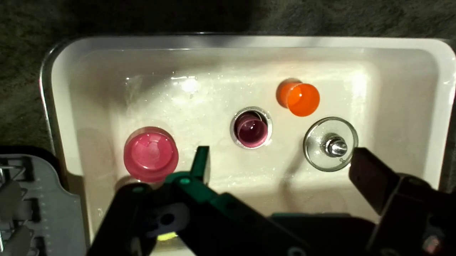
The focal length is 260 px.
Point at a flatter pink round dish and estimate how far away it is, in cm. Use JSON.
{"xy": [151, 154], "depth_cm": 63.1}
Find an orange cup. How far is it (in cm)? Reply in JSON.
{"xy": [302, 100], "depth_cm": 62.6}
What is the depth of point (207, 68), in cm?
61.1
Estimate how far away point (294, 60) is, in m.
0.61
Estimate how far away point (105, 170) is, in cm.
54.8
